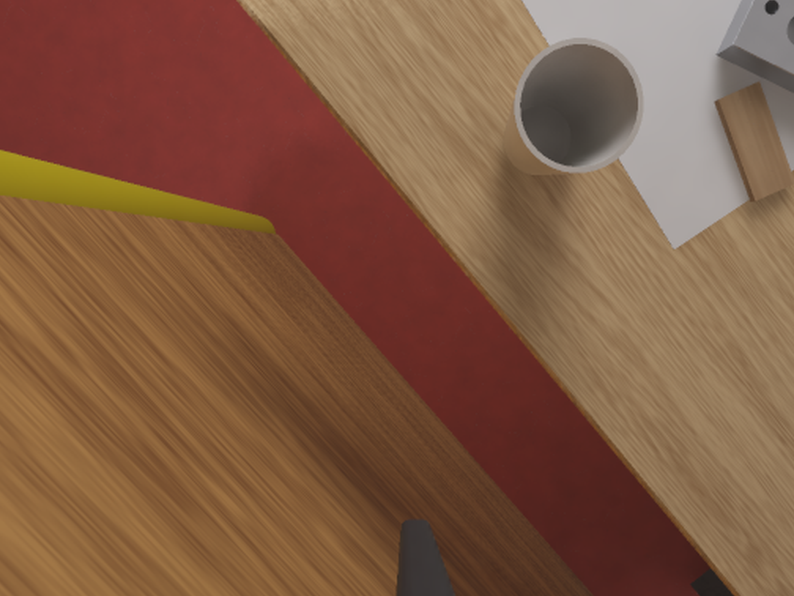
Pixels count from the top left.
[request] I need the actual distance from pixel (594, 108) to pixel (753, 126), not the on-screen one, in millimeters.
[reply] roughly 124 millimetres
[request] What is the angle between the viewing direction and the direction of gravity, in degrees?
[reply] roughly 5 deg
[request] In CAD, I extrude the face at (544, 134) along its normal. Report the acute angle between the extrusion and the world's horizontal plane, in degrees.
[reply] roughly 90 deg
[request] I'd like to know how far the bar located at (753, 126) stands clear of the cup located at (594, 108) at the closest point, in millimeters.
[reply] roughly 95 millimetres
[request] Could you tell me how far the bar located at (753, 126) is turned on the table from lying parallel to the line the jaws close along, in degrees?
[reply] roughly 67 deg
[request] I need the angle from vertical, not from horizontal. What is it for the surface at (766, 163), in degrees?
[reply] roughly 90 deg
